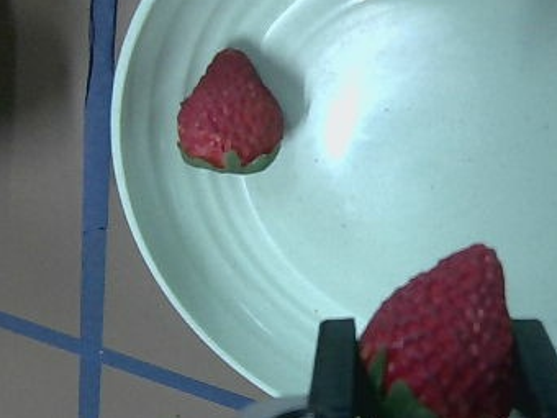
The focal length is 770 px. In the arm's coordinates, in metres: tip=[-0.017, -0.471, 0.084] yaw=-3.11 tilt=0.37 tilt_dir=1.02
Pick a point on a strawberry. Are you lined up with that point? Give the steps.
Strawberry: pixel (436, 346)
Going straight down, the gripper lands at: (477, 174)
Gap right in the picture: about 0.004 m
Gap up in the picture: about 0.023 m (measured parallel to the ground, though from here the point appears below the landing spot)
Picture right, in the arm's axes = (cos(yaw), sin(yaw)) = (cos(-3.11), sin(-3.11)) = (-1.000, -0.032)
Picture up, in the arm's axes = (-sin(yaw), cos(yaw)) = (0.032, -1.000)
Move = gap right * picture right + gap up * picture up = 0.004 * (-1.000, -0.032) + 0.023 * (0.032, -1.000) = (-0.003, -0.023) m
New position = tip + move = (-0.017, -0.471) + (-0.003, -0.023) = (-0.020, -0.494) m
Distance to move = sqrt((-0.003)^2 + (-0.023)^2) = 0.023 m
Lined up (within 0.02 m)? 0.023 >= 0.02, so no
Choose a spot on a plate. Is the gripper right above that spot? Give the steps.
Plate: pixel (513, 59)
Going straight down, the gripper lands at: (477, 174)
Gap right in the picture: about 0.008 m
Gap up in the picture: about 0.037 m
Picture right, in the arm's axes = (cos(yaw), sin(yaw)) = (cos(-3.11), sin(-3.11)) = (-1.000, -0.032)
Picture up, in the arm's axes = (-sin(yaw), cos(yaw)) = (0.032, -1.000)
Move = gap right * picture right + gap up * picture up = 0.008 * (-1.000, -0.032) + 0.037 * (0.032, -1.000) = (-0.007, -0.037) m
New position = tip + move = (-0.017, -0.471) + (-0.007, -0.037) = (-0.024, -0.508) m
Distance to move = sqrt((-0.007)^2 + (-0.037)^2) = 0.038 m
Lined up (within 0.02 m)? 0.038 >= 0.02, so no
